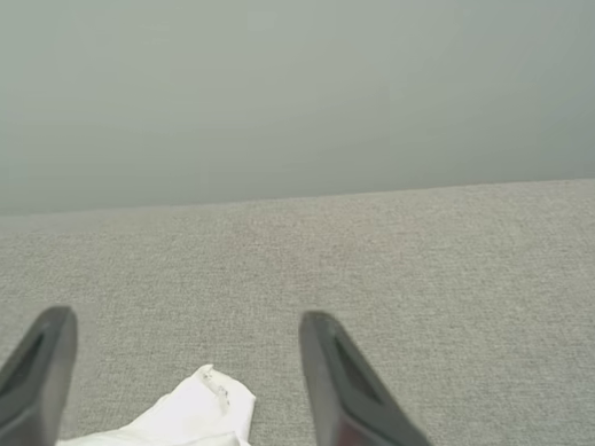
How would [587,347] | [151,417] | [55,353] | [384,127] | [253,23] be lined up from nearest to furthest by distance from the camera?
[55,353]
[151,417]
[587,347]
[253,23]
[384,127]

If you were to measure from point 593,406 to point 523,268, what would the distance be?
0.355 ft

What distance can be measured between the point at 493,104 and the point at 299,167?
8.23 inches

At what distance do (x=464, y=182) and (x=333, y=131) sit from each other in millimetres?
165

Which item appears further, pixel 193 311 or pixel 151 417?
pixel 193 311

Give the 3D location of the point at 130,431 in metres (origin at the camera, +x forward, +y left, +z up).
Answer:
(0.255, 0.079, -0.101)

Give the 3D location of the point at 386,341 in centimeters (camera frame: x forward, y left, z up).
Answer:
(32.4, -4.8, -6.6)

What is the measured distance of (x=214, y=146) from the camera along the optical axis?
26.52 inches

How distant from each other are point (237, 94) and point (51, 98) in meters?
0.222

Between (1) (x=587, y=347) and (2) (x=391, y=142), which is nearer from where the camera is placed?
(1) (x=587, y=347)

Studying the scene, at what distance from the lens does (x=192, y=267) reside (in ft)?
1.267

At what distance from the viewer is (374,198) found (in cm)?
49.1

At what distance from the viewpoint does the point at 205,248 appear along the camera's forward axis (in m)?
0.410

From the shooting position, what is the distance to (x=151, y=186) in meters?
0.702

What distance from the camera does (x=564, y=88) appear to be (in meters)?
0.650

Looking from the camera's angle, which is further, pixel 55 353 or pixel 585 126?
pixel 585 126

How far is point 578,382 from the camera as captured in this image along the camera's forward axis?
11.98 inches

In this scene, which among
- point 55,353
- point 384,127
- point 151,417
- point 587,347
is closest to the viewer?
point 55,353

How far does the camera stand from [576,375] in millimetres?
308

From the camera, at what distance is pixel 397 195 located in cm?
49.3

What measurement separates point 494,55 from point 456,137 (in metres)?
0.090

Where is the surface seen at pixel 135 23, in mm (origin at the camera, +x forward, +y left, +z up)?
(594, 171, 213)

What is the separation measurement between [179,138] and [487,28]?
0.335 meters
